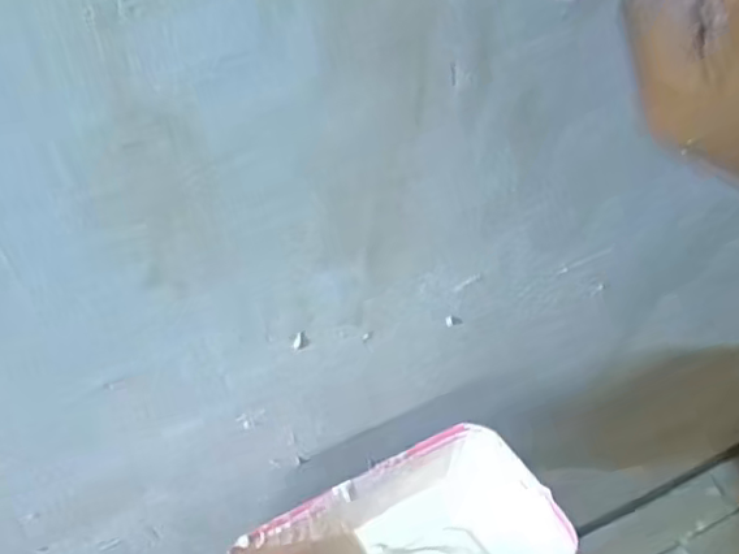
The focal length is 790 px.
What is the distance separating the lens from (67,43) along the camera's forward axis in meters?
0.238

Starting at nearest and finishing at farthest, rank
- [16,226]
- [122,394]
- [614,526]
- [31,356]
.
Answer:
1. [16,226]
2. [31,356]
3. [122,394]
4. [614,526]

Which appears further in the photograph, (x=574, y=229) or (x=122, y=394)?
(x=574, y=229)

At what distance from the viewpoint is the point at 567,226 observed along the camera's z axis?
18.42 inches

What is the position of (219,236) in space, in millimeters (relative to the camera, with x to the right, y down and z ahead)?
(-62, -16, 328)

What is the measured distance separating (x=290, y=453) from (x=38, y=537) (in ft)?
0.533

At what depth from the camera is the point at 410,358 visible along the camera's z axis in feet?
1.651

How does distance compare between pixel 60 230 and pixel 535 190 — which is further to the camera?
pixel 535 190

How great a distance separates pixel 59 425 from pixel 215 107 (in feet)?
0.623

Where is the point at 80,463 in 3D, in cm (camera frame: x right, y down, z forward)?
(-15.4, 9.9, 41.1)

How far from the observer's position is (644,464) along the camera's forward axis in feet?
4.360

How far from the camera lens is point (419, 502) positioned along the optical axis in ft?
1.647

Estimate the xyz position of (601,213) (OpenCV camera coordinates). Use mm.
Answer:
(136, -36, 475)

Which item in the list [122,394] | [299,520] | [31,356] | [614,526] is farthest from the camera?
[614,526]

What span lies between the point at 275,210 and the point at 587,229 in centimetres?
22.7

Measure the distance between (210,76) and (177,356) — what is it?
0.506 feet

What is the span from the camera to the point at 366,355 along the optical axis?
0.469m

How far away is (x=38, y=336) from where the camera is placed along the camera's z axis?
0.324 meters

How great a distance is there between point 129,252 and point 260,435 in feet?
0.667

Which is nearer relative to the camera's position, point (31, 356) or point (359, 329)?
point (31, 356)

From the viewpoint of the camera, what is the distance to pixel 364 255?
392 mm

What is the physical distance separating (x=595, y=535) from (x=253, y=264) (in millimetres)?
1114

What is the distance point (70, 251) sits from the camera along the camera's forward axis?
0.975ft
